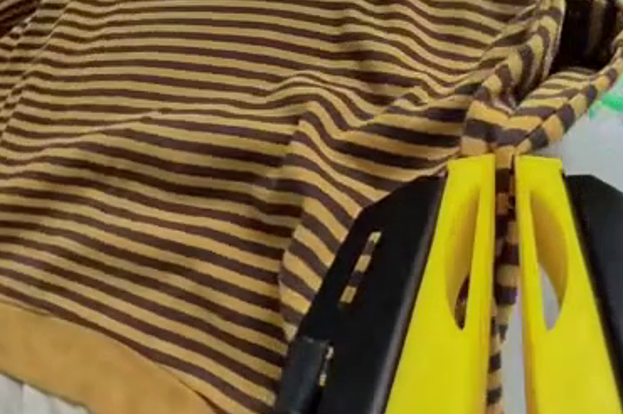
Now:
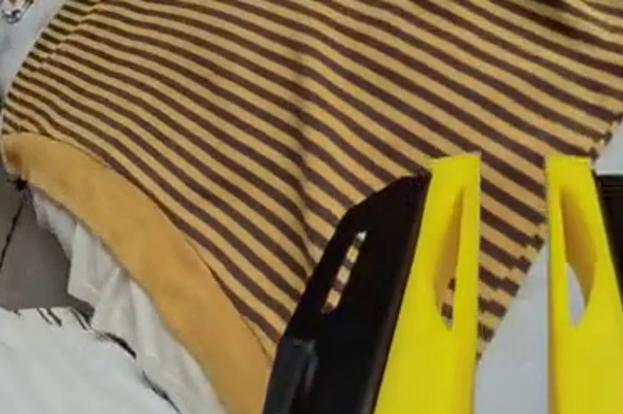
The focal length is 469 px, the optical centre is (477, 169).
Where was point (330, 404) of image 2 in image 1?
on the gripper
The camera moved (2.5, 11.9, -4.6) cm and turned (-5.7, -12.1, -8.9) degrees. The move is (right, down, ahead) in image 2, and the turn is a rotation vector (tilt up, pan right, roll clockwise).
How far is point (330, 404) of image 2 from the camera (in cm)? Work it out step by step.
Same point in image 1: it moves with the camera, so can't triangulate
Depth ≈ 6.3 cm
